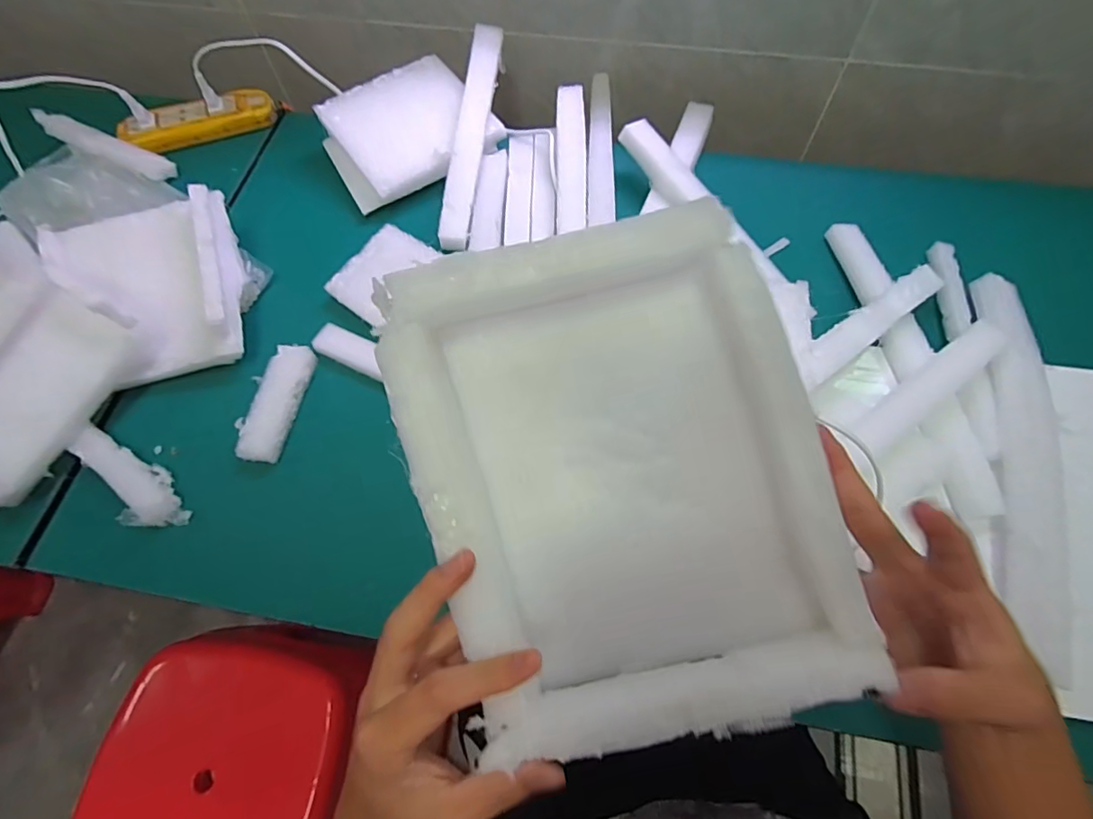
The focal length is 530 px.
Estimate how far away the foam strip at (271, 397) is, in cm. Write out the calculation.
Edges: (296, 345), (249, 460)
Real span ~ 11.8 cm
Span in pixels = sqrt((296 - 249)**2 + (460 - 345)**2) = 124 px
Depth = focal length * real span / span in pixels = 530 * 11.8 / 124 = 50.4 cm
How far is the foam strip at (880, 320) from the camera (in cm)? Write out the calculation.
Edges: (802, 375), (933, 270)
Real span ~ 15.4 cm
Span in pixels = sqrt((933 - 802)**2 + (375 - 270)**2) = 168 px
Depth = focal length * real span / span in pixels = 530 * 15.4 / 168 = 48.6 cm
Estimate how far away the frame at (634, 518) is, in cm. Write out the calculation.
Edges: (575, 230), (703, 733)
Real span ~ 23.7 cm
Span in pixels = sqrt((703 - 575)**2 + (733 - 230)**2) = 519 px
Depth = focal length * real span / span in pixels = 530 * 23.7 / 519 = 24.2 cm
